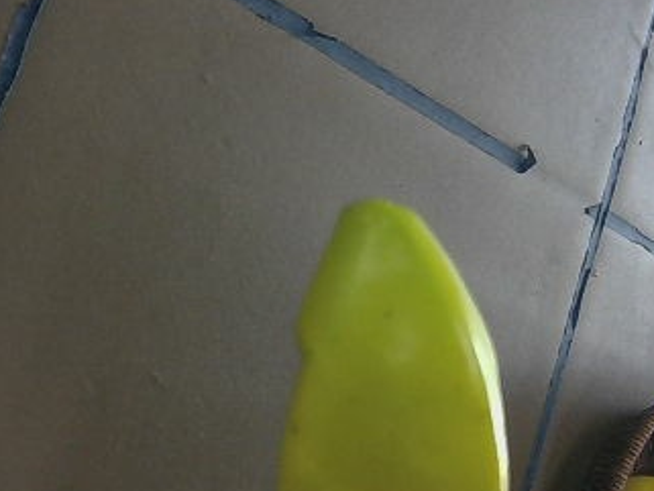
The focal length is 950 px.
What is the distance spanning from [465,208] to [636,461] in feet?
0.807

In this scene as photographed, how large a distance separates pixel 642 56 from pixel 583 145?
0.085m

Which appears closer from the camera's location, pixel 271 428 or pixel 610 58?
pixel 271 428

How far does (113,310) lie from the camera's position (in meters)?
0.378

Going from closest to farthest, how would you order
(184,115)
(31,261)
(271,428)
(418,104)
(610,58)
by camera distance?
(31,261) → (184,115) → (271,428) → (418,104) → (610,58)

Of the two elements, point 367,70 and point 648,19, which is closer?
point 367,70

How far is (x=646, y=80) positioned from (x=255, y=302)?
13.44 inches

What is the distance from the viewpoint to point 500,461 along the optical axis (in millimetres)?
137

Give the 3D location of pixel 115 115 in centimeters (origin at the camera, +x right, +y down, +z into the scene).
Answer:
(-8.2, -5.1, 36.4)

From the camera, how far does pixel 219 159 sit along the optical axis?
15.78 inches

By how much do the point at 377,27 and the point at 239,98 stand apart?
9.0 cm

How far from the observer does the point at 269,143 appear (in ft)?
1.372

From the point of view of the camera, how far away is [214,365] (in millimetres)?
416

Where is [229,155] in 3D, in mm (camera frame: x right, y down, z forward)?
(-42, -38, 404)

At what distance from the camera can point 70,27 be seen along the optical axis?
1.134 ft

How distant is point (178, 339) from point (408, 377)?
279 millimetres

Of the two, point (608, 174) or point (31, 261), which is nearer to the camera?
point (31, 261)

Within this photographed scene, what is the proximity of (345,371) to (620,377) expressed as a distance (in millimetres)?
555

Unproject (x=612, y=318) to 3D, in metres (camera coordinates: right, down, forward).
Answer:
(0.188, 0.048, 0.633)

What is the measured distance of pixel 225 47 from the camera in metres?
0.393

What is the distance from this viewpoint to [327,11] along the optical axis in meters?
0.429

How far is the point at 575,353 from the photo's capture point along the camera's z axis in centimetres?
60.8

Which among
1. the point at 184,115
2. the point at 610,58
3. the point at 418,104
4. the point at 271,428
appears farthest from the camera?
the point at 610,58
